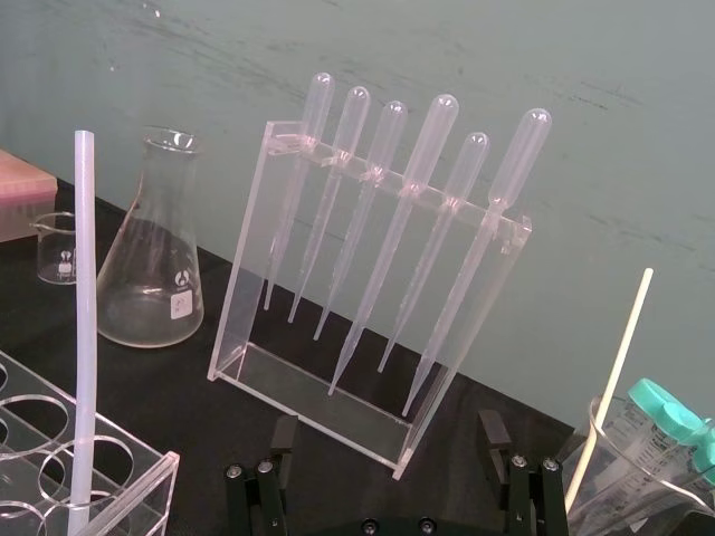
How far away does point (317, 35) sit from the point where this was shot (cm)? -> about 63.3 cm
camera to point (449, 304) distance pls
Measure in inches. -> about 10.6 in
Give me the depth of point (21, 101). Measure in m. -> about 0.863 m
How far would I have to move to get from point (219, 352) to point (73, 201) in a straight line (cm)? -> about 31.6 cm
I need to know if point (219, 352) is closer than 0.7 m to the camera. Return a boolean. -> true
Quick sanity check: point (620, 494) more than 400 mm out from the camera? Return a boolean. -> false
